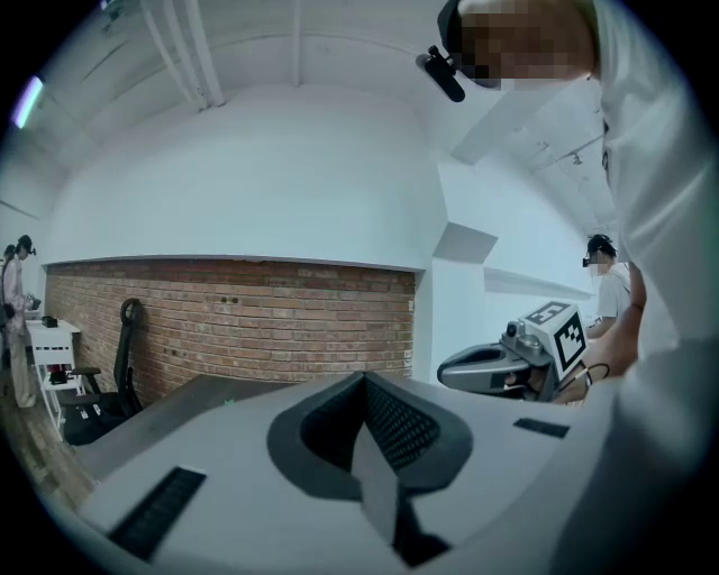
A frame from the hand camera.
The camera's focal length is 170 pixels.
How much distance separates the camera from the brick wall at pixel (236, 327)? I need it in m. Round it.
=> It's 0.80 m away.
How much distance separates the camera from point (391, 355)? I need it in m. Round it.
=> It's 0.97 m away.
How much distance separates the camera from point (319, 229)? I need it in m. Round it.
=> It's 0.82 m away.
How much distance separates the camera from point (400, 243)? I need it in m. Round it.
=> It's 0.91 m away.
How much distance separates the camera from point (357, 191)? I need it in m. Round it.
=> It's 0.89 m away.
How much distance separates the camera from point (294, 224)? I need it in m. Round it.
=> It's 0.80 m away.
How much distance separates the camera from point (248, 244)? I need it in m. Round it.
=> 0.74 m from the camera.
